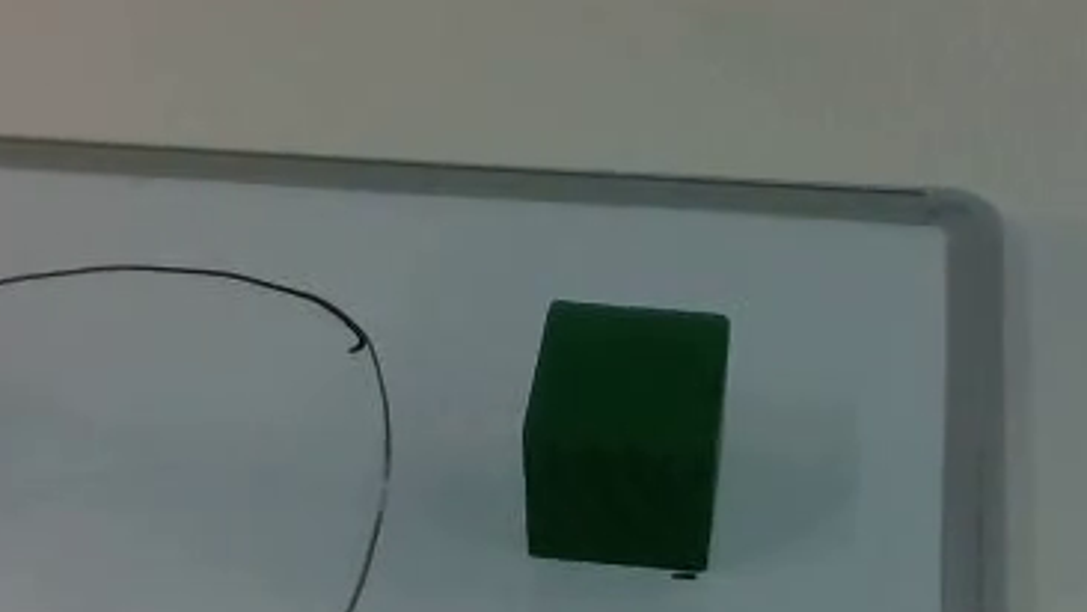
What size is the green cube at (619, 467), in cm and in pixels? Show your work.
Physical size ≈ 6.7 cm
Edges: (611, 562), (633, 308)
Size in pixels = √((633 − 611)² + (562 − 308)²) = 255 px
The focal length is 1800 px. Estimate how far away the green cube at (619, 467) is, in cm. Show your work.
Depth = focal length × physical size / size in pixels = 1800 × 6.7 / 255 = 47.3 cm
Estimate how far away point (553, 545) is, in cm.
48.1
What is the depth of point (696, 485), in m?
0.456
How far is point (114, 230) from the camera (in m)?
0.583
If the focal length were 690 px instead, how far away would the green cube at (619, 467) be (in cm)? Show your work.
Depth = focal length × physical size / size in pixels = 690 × 6.7 / 255 = 18.1 cm
